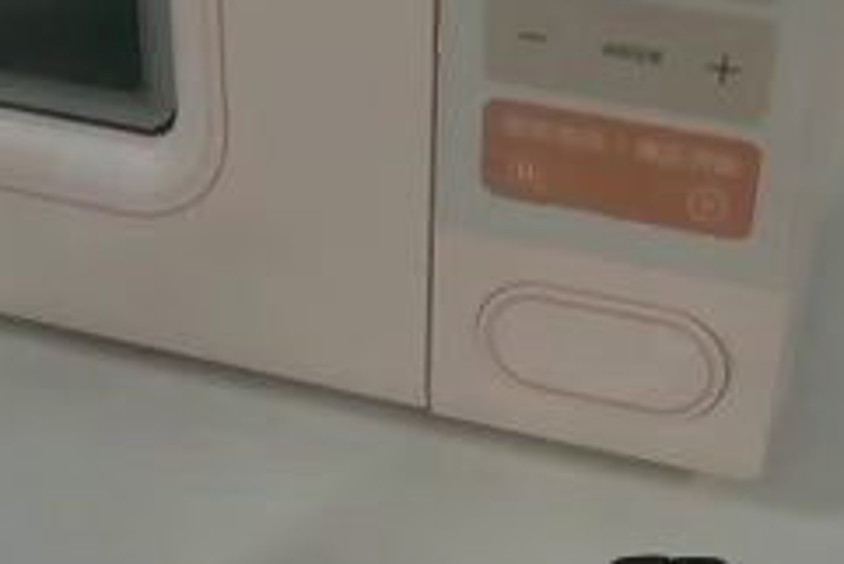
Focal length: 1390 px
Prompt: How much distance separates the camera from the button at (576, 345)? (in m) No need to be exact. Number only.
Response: 0.31

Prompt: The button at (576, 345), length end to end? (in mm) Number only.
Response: 56

